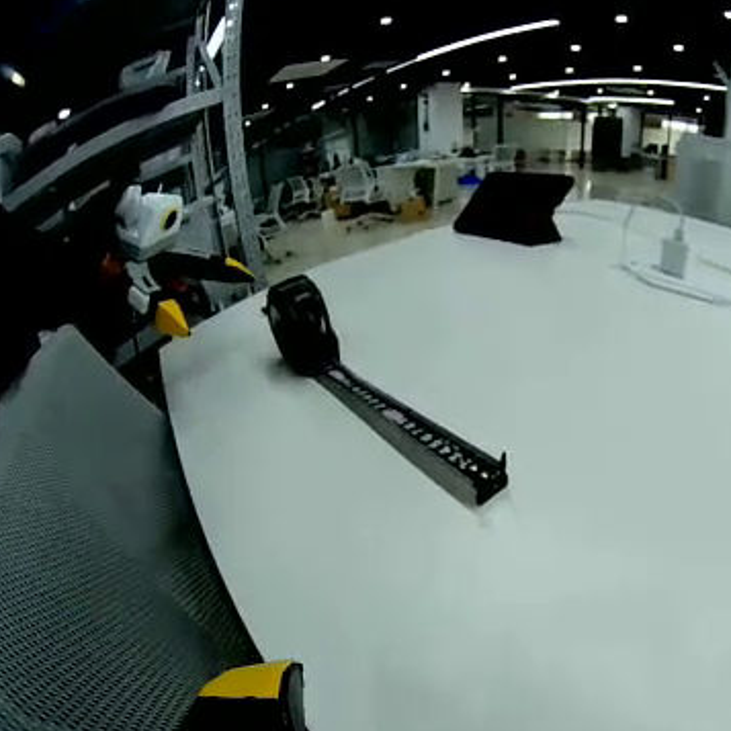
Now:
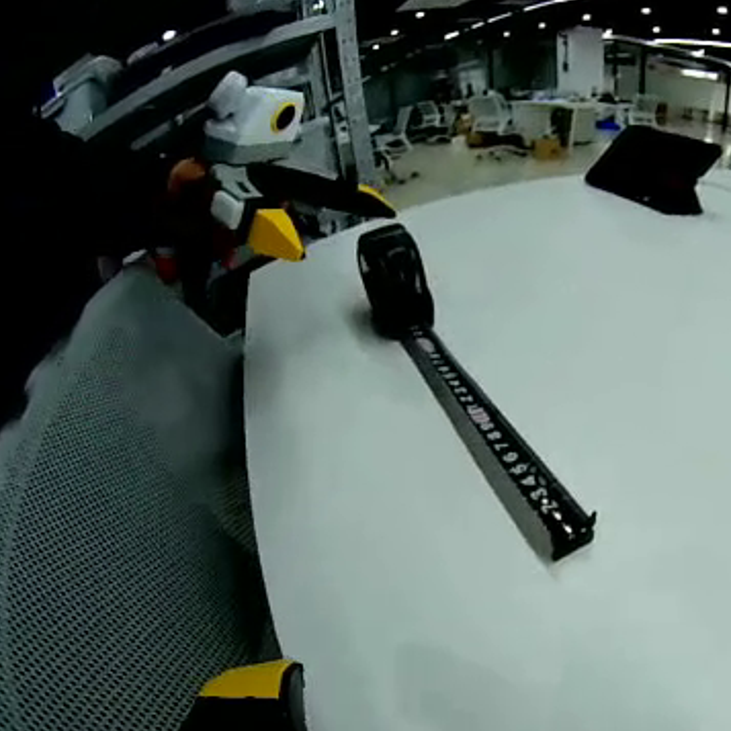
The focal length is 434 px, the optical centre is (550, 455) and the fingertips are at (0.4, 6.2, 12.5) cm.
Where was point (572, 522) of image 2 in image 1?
[487, 469]
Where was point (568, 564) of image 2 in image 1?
[492, 508]
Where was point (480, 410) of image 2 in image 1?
[394, 411]
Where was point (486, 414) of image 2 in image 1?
[399, 413]
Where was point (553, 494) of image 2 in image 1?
[467, 454]
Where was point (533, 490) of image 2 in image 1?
[450, 456]
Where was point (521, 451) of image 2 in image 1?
[434, 431]
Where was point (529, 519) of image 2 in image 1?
[452, 480]
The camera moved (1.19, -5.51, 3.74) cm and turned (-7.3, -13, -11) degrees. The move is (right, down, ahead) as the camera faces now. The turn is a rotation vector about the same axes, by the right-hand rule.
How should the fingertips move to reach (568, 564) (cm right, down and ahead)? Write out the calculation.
Match in image 1: (492, 508)
Lens distortion: small
With the camera's turn undone = (492, 508) rotated by (7.3, 13, 11) degrees = (587, 450)
Parallax in y = 450 - 564 = -114 px
Pixels from centre = 450 - 455 = -5 px
Depth = (focal length × move down - pixels from centre × move ahead) / parallax = (434 × (-5.51) - (-5) × 3.74) / (-114) = (-2391.34 - (-18.7)) / (-114) = -2372.64 / (-114) = 20.8 cm
Right of the camera = (x - centre x) × depth / focal length = (568 - 550) × 20.8 / 434 = 0.9 cm
Down from the camera = (y - centre y) × depth / focal length = (564 - 455) × 20.8 / 434 = 5.2 cm
From the fingertips = (right, down, depth) - fingertips = (0.9, 5.2, 20.8) - (0.4, 6.2, 12.5) = (0.5, -1.0, 8.3) cm
Between the fingers? no
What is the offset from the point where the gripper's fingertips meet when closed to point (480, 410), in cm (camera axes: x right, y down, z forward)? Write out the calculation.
Match in image 1: (394, 411)
Lens distortion: small
With the camera's turn undone = (394, 411) rotated by (7.3, 13, 11) degrees = (512, 339)
Parallax in y = 339 - 410 = -71 px
Pixels from centre = 339 - 455 = -116 px
Depth = (focal length × move down - pixels from centre × move ahead) / parallax = (434 × (-5.51) - (-116) × 3.74) / (-71) = (-2391.34 - (-433.84)) / (-71) = -1957.5 / (-71) = 27.6 cm
Right of the camera = (x - centre x) × depth / focal length = (480 - 550) × 27.6 / 434 = -4.5 cm
Down from the camera = (y - centre y) × depth / focal length = (410 - 455) × 27.6 / 434 = -2.9 cm
From the fingertips = (right, down, depth) - fingertips = (-4.5, -2.9, 27.6) - (0.4, 6.2, 12.5) = (-4.9, -9.1, 15.1) cm
Between the fingers? no
